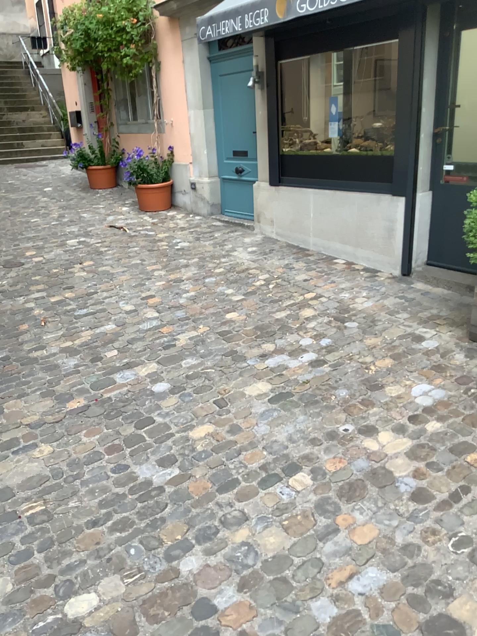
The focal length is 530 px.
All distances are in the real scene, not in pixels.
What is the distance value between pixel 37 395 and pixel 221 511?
1412 mm

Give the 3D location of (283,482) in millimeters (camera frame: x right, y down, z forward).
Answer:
(193, 721, 2223)

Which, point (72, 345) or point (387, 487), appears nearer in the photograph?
point (387, 487)

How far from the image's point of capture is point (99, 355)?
11.0 ft

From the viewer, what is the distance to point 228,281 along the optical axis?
4.51 m

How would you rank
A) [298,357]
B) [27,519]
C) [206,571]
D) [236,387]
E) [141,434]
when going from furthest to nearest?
[298,357] > [236,387] > [141,434] > [27,519] > [206,571]

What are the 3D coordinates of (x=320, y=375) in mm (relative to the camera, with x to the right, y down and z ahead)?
(473, 366, 3006)

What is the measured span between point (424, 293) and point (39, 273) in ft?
11.0

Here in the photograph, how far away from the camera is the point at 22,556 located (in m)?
1.92

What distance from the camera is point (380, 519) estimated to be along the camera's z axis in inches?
79.1

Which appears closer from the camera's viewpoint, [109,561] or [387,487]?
[109,561]

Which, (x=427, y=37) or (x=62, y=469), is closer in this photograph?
(x=62, y=469)

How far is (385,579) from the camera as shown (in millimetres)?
1767

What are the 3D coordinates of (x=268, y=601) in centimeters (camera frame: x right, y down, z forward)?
(10, 94, 171)

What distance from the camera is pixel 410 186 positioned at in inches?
164

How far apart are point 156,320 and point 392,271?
6.65ft

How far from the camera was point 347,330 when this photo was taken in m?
3.50

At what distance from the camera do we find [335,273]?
15.1 feet

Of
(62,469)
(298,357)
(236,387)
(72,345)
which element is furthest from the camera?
(72,345)

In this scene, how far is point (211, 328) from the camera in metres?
3.65

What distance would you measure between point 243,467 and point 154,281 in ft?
8.35

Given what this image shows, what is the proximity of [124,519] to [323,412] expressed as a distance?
43.7 inches

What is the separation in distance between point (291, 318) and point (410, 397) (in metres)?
1.18
